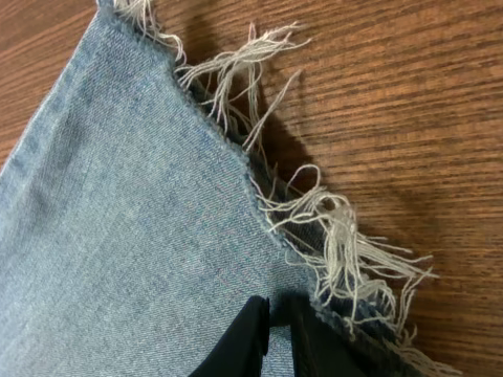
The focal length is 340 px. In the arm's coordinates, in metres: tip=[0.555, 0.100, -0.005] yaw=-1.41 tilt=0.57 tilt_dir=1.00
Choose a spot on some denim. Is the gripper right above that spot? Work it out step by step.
Denim: pixel (128, 209)
Where the gripper would land: (289, 303)
Gap right in the image ≈ -0.070 m
Gap up in the image ≈ 0.024 m
Image right, in the arm's axes = (cos(yaw), sin(yaw)) = (cos(-1.41), sin(-1.41)) = (0.160, -0.987)
Image up, in the arm's axes = (-sin(yaw), cos(yaw)) = (0.987, 0.160)
Move = gap right * image right + gap up * image up = -0.070 * (0.160, -0.987) + 0.024 * (0.987, 0.160) = (0.012, 0.073) m
New position = tip + move = (0.555, 0.100) + (0.012, 0.073) = (0.567, 0.173) m
Distance to move = sqrt(0.012^2 + 0.073^2) = 0.074 m
Lined up (within 0.02 m)? 0.074 >= 0.02, so no
